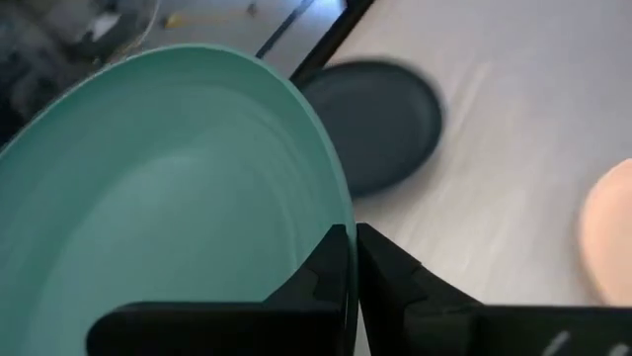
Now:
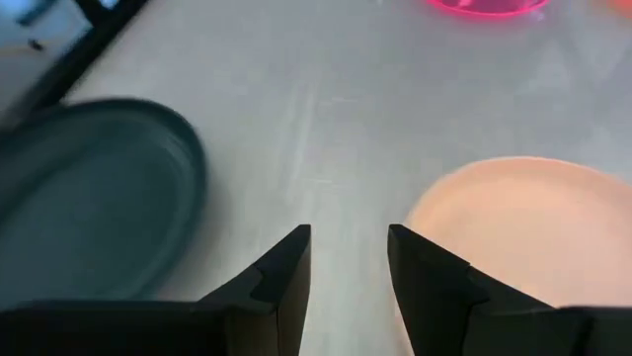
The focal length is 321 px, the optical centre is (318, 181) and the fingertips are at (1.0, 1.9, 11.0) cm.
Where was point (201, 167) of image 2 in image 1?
[438, 111]
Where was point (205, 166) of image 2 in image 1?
[440, 111]
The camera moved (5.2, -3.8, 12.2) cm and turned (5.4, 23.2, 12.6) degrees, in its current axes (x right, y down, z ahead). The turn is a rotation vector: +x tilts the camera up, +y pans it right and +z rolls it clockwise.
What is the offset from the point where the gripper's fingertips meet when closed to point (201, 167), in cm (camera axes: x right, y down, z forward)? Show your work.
In image 1: (438, 111)
Lens distortion: small
Corrected for the turn = (438, 111) rotated by (-5.4, -23.2, -12.6) degrees = (290, 136)
Shift in x = 290 - 201 = 89 px
Pixels from centre = 290 - 318 = -28 px
Depth = (focal length × move right - pixels from centre × move ahead) / shift = (321 × 5.2 - (-28) × 12.2) / 89 = (1669.2 - (-341.6)) / 89 = 2010.8 / 89 = 22.6 cm
Right of the camera = (x - centre x) × depth / focal length = (201 - 318) × 22.6 / 321 = -8.2 cm
Down from the camera = (y - centre y) × depth / focal length = (167 - 181) × 22.6 / 321 = -1.0 cm
From the fingertips = (right, down, depth) - fingertips = (-8.2, -1.0, 22.6) - (1.0, 1.9, 11.0) = (-9.2, -2.9, 11.6) cm
If I closed now, would that point be between the fingertips? no
